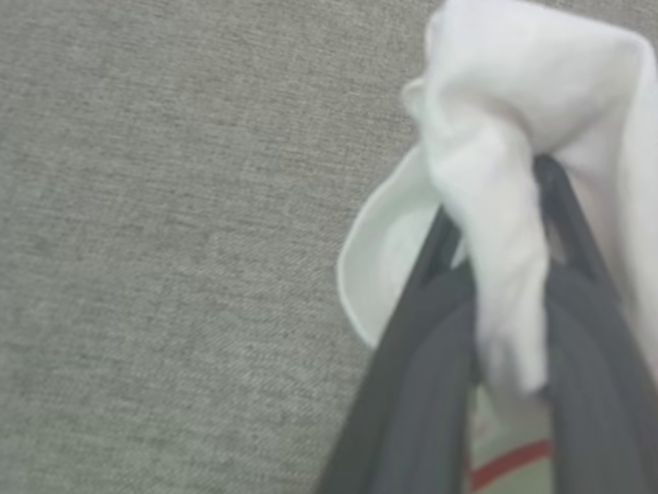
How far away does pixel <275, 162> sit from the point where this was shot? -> approximately 18.9 cm
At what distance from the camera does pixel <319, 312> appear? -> approximately 17.2 cm
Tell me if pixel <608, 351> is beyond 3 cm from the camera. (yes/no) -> yes
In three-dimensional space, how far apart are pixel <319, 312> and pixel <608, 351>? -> approximately 11.1 cm
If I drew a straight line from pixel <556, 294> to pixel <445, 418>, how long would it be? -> approximately 1.7 cm
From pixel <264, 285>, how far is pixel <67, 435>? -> approximately 4.7 cm
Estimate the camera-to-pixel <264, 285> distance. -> approximately 17.5 cm
